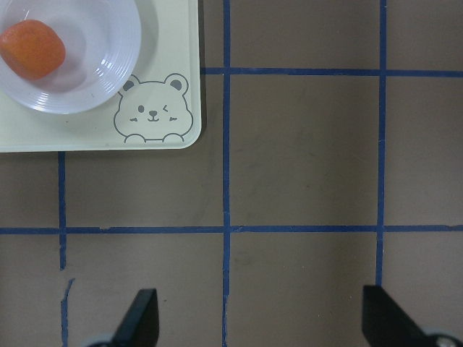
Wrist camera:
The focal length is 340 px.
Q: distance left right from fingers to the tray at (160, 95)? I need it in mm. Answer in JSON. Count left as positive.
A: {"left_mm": 121}
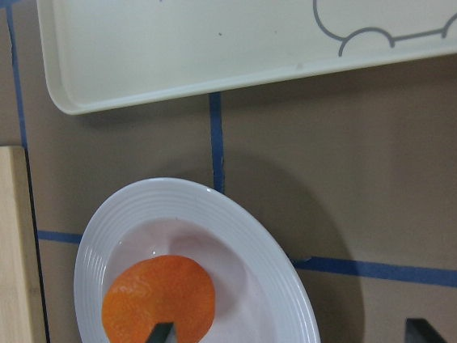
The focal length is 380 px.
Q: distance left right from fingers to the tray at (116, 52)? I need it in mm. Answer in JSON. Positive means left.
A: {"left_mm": 130}
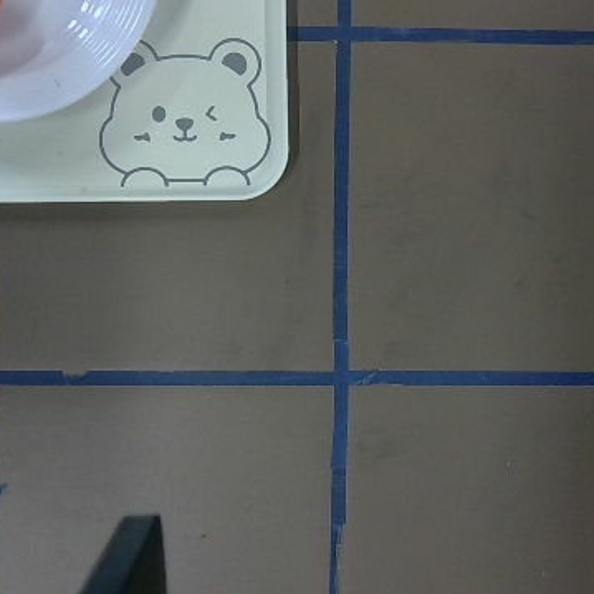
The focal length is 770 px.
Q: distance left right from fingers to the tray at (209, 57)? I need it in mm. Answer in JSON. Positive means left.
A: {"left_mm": 101}
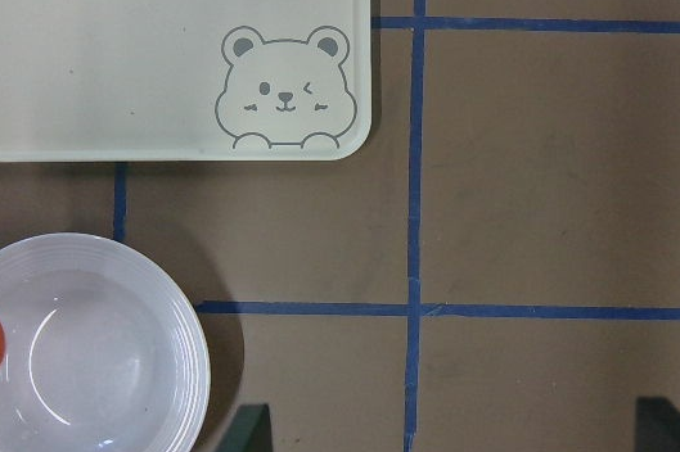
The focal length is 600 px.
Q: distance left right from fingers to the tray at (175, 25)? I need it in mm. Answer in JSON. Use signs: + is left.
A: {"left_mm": 204}
